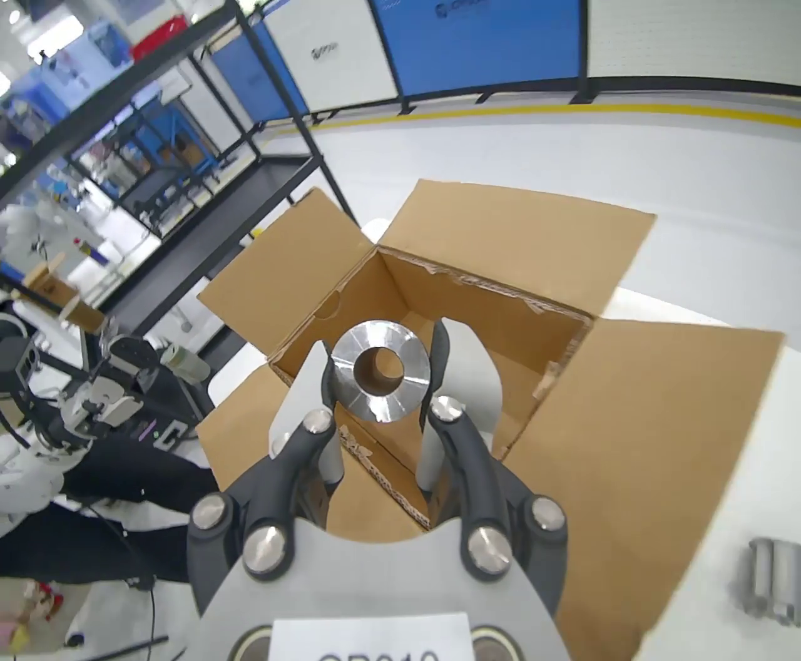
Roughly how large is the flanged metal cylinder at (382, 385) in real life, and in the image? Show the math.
True size ≈ 3.7 cm
Edges: (377, 320), (385, 422)
Apparent size = √((385 − 377)² + (422 − 320)²) = 102 px
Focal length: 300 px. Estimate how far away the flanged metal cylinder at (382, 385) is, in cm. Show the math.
Depth = focal length × true size ÷ apparent size = 300 × 3.7 ÷ 102 = 10.9 cm
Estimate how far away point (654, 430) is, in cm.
17.7
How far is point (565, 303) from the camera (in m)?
0.287
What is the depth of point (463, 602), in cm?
5.1
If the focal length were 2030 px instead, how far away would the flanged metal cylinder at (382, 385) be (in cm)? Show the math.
Depth = focal length × true size ÷ apparent size = 2030 × 3.7 ÷ 102 = 73.6 cm
